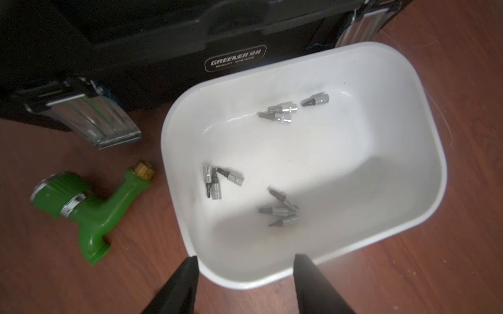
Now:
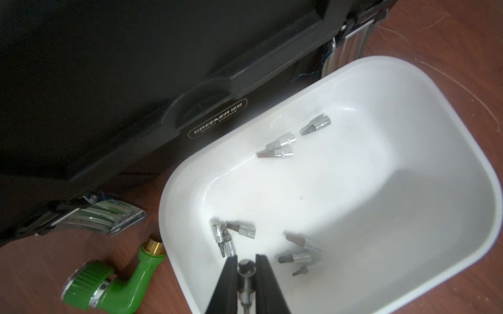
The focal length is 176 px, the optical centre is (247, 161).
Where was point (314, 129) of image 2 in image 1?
[314, 103]
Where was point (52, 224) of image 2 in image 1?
[48, 104]
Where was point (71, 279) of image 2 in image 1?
[45, 182]
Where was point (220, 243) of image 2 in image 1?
[208, 184]
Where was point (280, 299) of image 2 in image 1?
on the gripper
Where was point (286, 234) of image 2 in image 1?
[270, 189]
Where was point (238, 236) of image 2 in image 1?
[226, 181]
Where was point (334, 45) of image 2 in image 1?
[354, 18]
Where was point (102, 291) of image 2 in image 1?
[77, 203]
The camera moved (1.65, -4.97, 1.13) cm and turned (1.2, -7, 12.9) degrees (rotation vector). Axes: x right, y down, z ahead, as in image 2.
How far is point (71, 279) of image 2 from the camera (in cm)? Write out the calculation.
Match in image 1: (45, 182)
Lens distortion: small, but non-square pixels can throw off triangulation
Depth ≈ 17.9 cm
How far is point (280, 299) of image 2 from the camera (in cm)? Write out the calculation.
Match in image 1: it moves with the camera, so can't triangulate
Depth ≈ 6.3 cm
